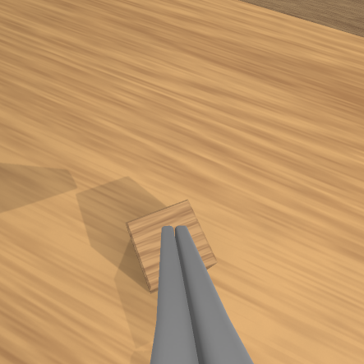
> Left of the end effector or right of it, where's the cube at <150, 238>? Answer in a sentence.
In this image, the cube at <150, 238> sits on the gripper's left.
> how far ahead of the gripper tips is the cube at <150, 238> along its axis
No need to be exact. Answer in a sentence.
Projected onto the approach axis, the distance from the fingertips to the cube at <150, 238> comes to 0.03 m.
